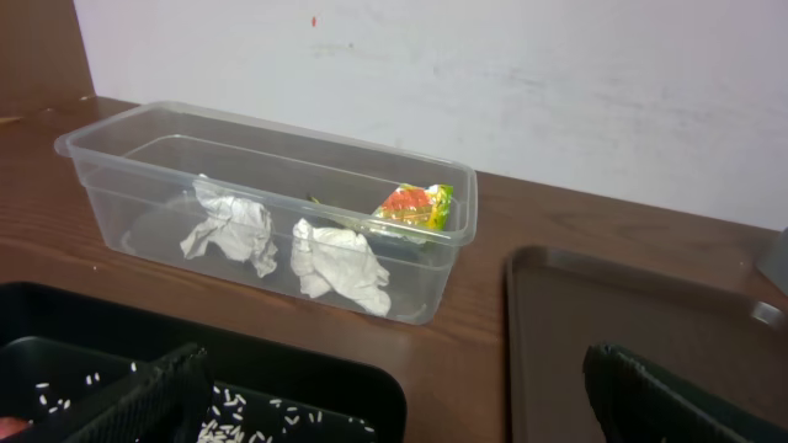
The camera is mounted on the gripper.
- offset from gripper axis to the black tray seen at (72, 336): left: 21.0 centimetres, then down: 10.7 centimetres
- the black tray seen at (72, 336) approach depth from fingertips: 12.6 centimetres
